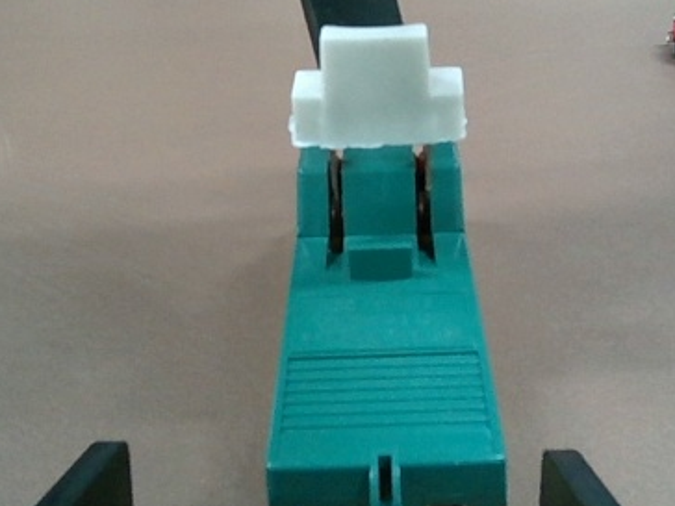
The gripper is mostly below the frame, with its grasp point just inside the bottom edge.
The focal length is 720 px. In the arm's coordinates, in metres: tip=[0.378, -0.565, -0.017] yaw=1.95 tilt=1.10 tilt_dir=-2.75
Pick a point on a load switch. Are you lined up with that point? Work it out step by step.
Load switch: pixel (382, 377)
Where the gripper would land, going straight down: (339, 487)
Error right in the picture ≈ 0.012 m
Error up in the picture ≈ -0.003 m
Picture right, in the arm's axes = (cos(yaw), sin(yaw)) = (cos(1.95), sin(1.95)) = (-0.370, 0.929)
Picture up, in the arm's axes = (-sin(yaw), cos(yaw)) = (-0.929, -0.370)
Move = error right × picture right + error up × picture up = 0.012 × (-0.370, 0.929) + (-0.003) × (-0.929, -0.370) = (-0.002, 0.012) m
New position = tip + move = (0.378, -0.565) + (-0.002, 0.012) = (0.376, -0.553) m
Distance to move = √((-0.002)² + 0.012²) = 0.012 m
Lined up (within 0.02 m)? 0.012 < 0.02, so yes
